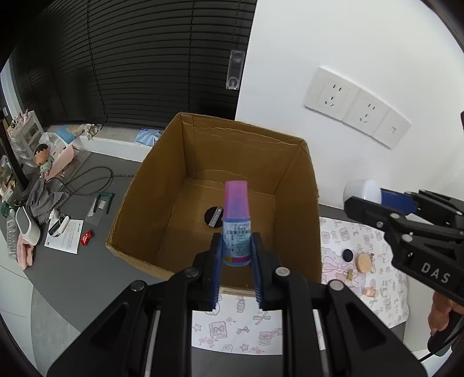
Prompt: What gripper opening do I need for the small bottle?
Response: 0.018m

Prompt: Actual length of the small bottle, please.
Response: 0.058m

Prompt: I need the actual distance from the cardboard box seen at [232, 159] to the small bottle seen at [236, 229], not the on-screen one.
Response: 0.339m

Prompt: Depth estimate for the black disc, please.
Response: 0.430m

